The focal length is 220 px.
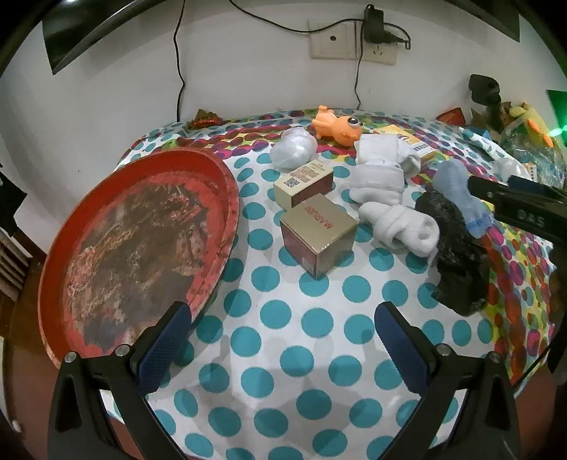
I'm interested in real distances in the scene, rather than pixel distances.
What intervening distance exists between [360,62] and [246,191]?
13.43 inches

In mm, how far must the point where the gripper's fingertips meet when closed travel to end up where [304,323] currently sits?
44

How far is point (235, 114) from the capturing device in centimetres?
39.9

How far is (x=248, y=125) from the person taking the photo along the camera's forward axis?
14.49 inches

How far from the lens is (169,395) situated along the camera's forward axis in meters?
0.126

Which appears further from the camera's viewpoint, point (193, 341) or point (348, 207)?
point (348, 207)

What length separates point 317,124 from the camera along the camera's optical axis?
282mm

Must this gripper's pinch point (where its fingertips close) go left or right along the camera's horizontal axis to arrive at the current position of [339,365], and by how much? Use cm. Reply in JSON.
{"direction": "right", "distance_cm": 4.1}

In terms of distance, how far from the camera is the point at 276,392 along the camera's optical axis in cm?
12.9

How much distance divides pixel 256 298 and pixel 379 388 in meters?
0.123

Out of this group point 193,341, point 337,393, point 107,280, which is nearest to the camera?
point 337,393

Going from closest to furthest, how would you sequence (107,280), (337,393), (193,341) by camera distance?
(337,393), (193,341), (107,280)

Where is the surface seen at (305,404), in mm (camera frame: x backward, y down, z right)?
(-122, 116, 16)

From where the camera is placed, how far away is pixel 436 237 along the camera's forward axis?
0.514 ft

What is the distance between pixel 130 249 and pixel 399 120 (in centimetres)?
51.0

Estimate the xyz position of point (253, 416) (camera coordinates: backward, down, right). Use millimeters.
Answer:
(-118, 127, -21)

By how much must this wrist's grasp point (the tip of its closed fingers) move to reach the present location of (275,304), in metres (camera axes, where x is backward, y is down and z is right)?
(-0.040, 0.017, -0.006)

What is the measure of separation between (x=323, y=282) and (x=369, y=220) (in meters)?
0.071

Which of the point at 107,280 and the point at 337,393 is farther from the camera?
the point at 107,280

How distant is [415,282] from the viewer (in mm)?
166

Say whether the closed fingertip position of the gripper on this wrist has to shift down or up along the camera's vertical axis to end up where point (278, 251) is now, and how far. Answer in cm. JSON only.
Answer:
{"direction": "up", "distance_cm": 2.5}

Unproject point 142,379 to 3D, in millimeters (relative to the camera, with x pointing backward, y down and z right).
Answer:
(-55, 51, -51)

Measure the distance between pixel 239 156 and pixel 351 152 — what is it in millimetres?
164

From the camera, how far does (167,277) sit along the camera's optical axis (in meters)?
0.193

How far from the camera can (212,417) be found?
0.385 ft

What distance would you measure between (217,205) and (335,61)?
1.139 feet
